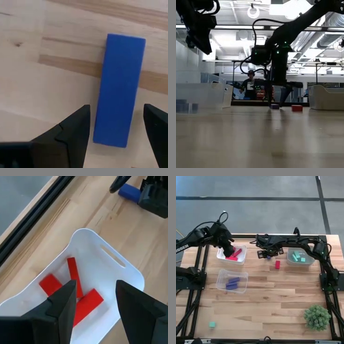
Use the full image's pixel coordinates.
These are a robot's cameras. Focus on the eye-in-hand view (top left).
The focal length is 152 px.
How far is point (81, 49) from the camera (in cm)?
11.1
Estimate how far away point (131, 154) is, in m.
0.124
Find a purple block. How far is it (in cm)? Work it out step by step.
Position in the image: (119, 90)
Opposite edges: (110, 146), (127, 36)
Size in the image = √((127 − 110)² + (146 − 36)²) = 111 px
Actual size ≈ 7.5 cm
Depth = focal length × actual size / size in the image = 152 × 7.5 / 111 = 10.3 cm
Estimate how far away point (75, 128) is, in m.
0.071
